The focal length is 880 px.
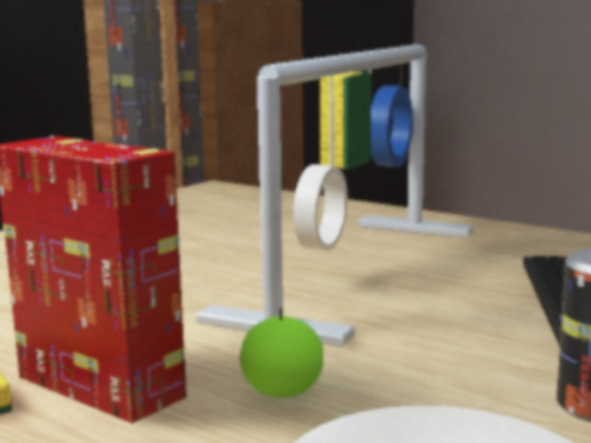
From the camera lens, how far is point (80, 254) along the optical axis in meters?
0.663

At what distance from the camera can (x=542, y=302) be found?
0.904 meters

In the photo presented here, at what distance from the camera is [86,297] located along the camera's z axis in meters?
0.670

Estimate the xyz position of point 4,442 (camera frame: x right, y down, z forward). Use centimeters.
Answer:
(-21.5, 16.3, 64.2)

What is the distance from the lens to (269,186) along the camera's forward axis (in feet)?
2.669

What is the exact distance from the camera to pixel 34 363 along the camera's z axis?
2.405ft

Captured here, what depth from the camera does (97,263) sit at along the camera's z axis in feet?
2.141

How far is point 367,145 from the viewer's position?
1.035m

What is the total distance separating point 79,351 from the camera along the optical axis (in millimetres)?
690

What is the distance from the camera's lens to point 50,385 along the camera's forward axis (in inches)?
28.56
